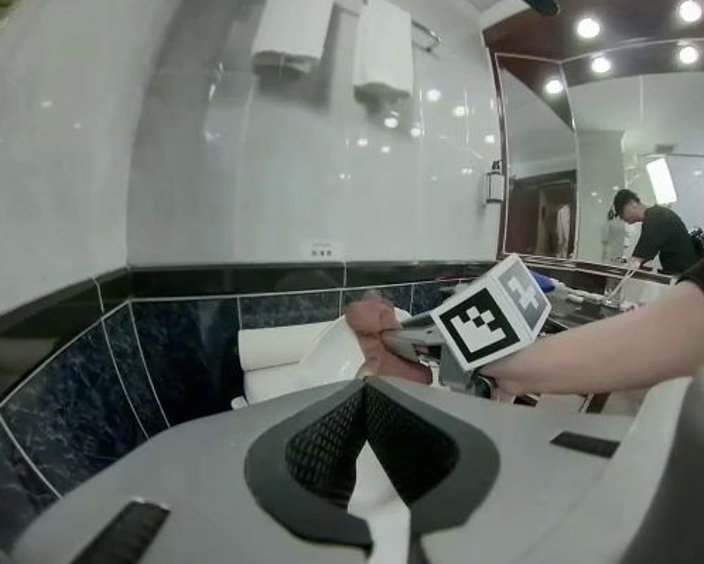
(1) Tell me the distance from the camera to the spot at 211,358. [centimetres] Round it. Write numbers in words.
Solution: forty-one centimetres
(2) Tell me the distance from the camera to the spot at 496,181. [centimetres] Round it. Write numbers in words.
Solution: sixty-three centimetres
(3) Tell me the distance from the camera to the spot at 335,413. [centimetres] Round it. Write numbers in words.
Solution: eight centimetres
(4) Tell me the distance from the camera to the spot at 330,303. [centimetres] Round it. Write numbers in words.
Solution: fifty-one centimetres
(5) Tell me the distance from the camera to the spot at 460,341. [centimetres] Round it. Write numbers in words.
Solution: seventeen centimetres
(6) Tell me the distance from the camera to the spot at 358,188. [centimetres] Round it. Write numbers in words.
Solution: forty-eight centimetres
